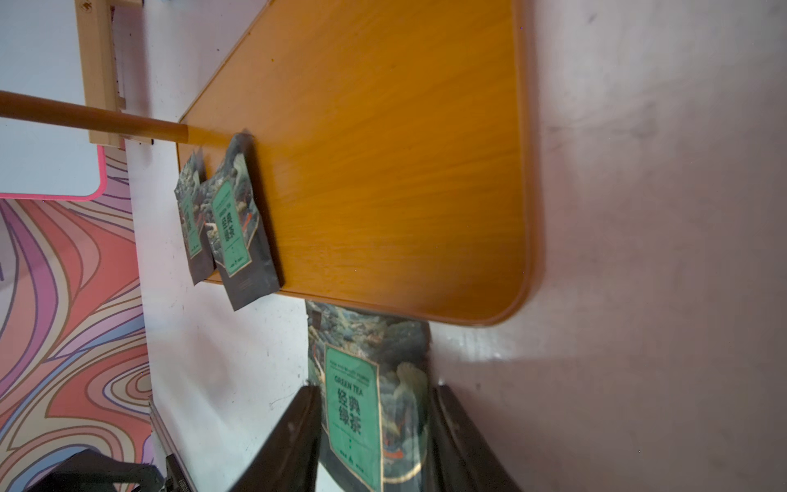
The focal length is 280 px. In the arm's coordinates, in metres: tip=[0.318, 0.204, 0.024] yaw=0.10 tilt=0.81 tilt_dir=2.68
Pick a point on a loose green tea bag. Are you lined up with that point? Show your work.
Loose green tea bag: at (369, 396)
Where the gripper would land, going straight down: (391, 396)
Offset right in the image ≈ -0.011 m
Offset up in the image ≈ -0.004 m
Image right, in the arm's axes = (cos(yaw), sin(yaw)) = (cos(0.10), sin(0.10)) = (0.995, 0.100)
Image up, in the arm's axes = (-sin(yaw), cos(yaw)) = (-0.100, 0.995)
Move = offset right * image right + offset up * image up = -0.011 * (0.995, 0.100) + (-0.004) * (-0.100, 0.995) = (-0.011, -0.005) m
Goal = tip + move = (0.318, 0.204) + (-0.011, -0.005) = (0.307, 0.199) m
Length of the move = sqrt((-0.011)^2 + (-0.005)^2) = 0.012 m
Lined up (within 0.02 m)? 0.012 < 0.02, so yes
